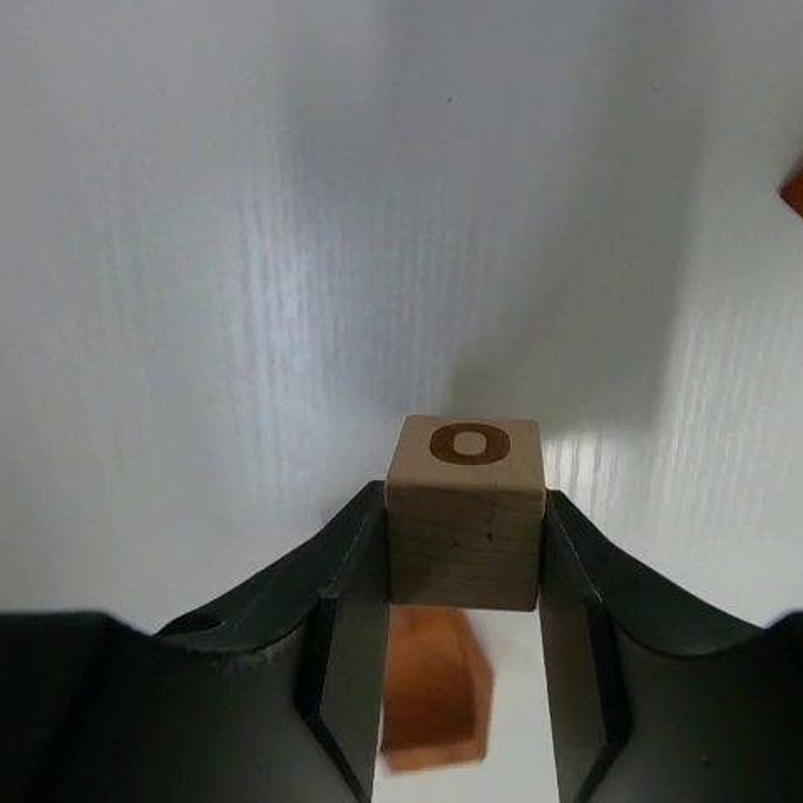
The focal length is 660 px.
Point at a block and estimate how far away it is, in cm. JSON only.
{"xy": [465, 484], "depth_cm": 12.0}
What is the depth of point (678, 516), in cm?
17.2
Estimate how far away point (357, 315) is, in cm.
15.8
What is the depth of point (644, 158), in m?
0.14
